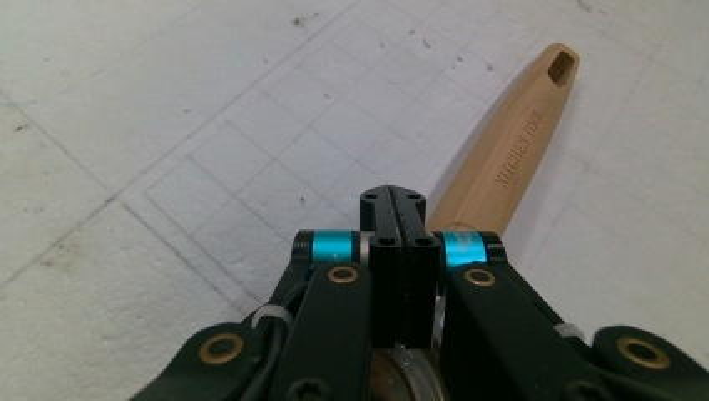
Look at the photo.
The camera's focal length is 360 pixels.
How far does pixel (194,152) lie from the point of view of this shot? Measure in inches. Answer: 5.0 inches.
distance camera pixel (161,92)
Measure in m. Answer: 0.138 meters.
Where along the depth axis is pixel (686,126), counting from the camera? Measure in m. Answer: 0.154 meters.
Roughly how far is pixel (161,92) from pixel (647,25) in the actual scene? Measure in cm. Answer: 23.1 centimeters.
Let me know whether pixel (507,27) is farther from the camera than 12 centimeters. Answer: Yes.
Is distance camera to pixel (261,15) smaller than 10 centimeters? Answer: No.
